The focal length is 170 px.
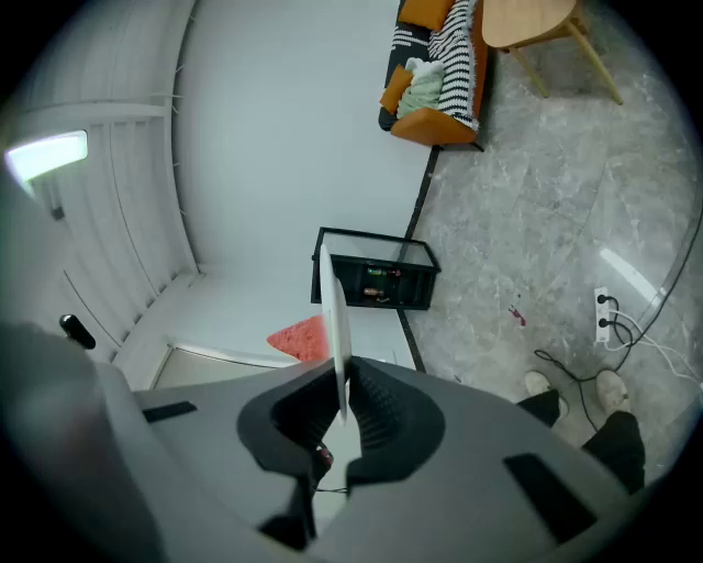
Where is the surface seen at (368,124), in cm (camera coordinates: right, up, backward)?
(14.5, 130.8, -110.7)

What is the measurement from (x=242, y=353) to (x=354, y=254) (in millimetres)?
1345

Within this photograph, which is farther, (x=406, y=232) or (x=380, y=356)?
(x=406, y=232)

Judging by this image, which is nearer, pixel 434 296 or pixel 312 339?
pixel 312 339

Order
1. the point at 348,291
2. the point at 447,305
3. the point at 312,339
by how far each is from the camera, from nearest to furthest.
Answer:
the point at 312,339, the point at 447,305, the point at 348,291

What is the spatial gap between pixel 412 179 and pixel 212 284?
256.6 centimetres

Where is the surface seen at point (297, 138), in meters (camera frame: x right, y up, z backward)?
(-0.458, 1.187, -1.115)

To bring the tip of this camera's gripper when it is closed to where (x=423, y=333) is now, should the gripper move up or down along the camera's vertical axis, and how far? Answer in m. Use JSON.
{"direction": "down", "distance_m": 0.472}

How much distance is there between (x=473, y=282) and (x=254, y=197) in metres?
1.978

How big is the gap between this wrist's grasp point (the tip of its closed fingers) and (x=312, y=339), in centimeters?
3.8

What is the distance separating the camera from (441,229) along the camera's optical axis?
132.3 cm

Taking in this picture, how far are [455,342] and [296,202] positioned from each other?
1.819m

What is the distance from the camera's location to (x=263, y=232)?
1.622 metres

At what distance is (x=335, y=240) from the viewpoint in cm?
137.5

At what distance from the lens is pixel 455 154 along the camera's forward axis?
41.94 inches

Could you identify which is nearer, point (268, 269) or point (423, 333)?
point (423, 333)

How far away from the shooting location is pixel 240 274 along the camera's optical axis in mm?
1901

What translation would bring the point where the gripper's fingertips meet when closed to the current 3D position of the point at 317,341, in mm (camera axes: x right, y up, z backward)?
(-21, 1, -26)

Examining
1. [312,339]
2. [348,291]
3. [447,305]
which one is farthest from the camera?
[348,291]

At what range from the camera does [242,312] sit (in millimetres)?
1556

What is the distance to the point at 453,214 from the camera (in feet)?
3.833

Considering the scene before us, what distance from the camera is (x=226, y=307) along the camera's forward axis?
1.554m

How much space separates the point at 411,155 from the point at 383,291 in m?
1.322

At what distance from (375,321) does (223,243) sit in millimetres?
1939

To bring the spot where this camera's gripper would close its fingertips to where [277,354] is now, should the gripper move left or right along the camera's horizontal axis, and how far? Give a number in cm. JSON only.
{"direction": "left", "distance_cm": 66.1}

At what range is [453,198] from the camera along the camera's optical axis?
115.8 cm

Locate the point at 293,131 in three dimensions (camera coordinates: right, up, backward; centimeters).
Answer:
(-48.2, 123.2, -107.6)
